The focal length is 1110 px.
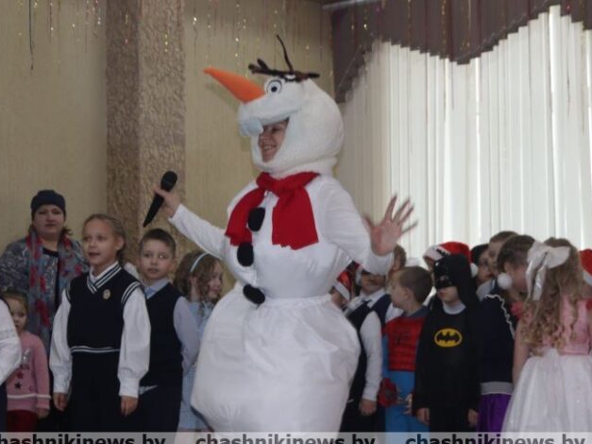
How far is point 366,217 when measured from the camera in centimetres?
369

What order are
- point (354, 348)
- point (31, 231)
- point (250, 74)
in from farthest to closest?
1. point (250, 74)
2. point (31, 231)
3. point (354, 348)

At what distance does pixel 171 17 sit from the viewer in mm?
7336

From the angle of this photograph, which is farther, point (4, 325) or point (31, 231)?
point (31, 231)

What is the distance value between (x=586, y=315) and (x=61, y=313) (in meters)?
2.13

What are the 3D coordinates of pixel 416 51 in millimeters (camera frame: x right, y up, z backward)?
(950, 1340, -8727)

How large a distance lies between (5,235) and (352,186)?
3208 millimetres

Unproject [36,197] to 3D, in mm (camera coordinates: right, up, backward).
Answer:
(-1382, 128, -5910)

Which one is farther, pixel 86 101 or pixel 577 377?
pixel 86 101

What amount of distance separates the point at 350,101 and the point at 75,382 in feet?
16.7

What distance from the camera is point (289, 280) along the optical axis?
3.73 m

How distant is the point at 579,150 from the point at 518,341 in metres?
3.68

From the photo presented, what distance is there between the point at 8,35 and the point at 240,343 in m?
4.00

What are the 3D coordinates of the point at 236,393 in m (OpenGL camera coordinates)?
(-0.19, -0.56, -3.61)

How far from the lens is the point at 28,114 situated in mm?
7081

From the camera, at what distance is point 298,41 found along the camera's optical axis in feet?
29.7

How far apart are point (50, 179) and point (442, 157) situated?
10.1ft

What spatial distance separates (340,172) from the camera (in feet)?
30.3

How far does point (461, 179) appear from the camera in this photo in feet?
27.9

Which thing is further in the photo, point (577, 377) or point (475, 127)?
point (475, 127)

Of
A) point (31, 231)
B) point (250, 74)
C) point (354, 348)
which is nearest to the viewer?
point (354, 348)

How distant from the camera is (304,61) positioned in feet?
29.8

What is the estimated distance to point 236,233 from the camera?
3879 mm
